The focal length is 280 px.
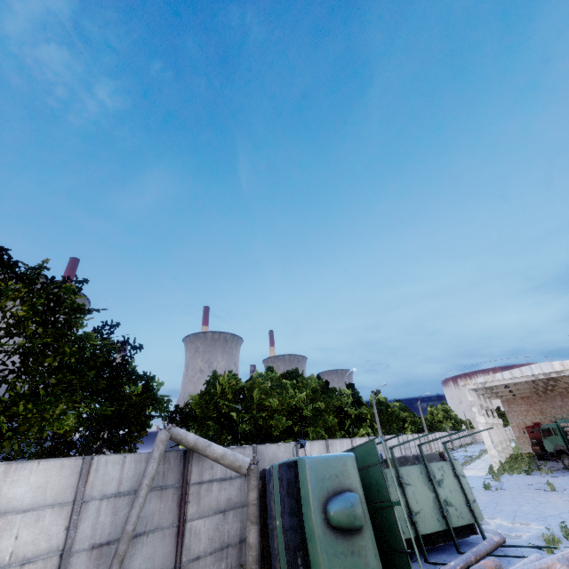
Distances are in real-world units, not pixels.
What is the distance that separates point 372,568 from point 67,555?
719cm

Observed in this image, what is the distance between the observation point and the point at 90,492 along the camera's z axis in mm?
7059

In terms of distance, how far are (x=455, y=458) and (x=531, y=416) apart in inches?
494

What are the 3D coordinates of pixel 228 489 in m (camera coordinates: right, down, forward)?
(-1.91, 7.06, 9.80)

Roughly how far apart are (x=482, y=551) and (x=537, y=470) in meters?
25.8

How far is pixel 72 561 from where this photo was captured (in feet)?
21.0

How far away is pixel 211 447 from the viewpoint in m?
9.13

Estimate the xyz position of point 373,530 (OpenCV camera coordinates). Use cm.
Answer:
(266, 732, 848)

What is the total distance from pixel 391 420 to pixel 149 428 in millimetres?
43386

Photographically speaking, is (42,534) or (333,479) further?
(333,479)

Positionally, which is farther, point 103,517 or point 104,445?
point 104,445

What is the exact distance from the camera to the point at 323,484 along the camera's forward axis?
7910 mm

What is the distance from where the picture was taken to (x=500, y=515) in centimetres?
1381

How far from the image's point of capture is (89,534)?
677 centimetres

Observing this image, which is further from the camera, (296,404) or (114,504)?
(296,404)

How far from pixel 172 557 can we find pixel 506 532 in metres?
12.7

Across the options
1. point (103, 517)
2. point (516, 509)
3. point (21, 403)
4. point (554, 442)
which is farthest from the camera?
point (554, 442)

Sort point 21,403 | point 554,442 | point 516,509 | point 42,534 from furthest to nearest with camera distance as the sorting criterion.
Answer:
point 554,442
point 516,509
point 21,403
point 42,534

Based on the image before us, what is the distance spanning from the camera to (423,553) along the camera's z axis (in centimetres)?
942

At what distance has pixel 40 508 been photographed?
20.9 ft

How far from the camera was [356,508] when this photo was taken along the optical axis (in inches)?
297

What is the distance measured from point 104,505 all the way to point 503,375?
34979mm

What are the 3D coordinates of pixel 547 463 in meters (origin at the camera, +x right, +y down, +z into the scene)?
(28.28, 19.28, 30.62)
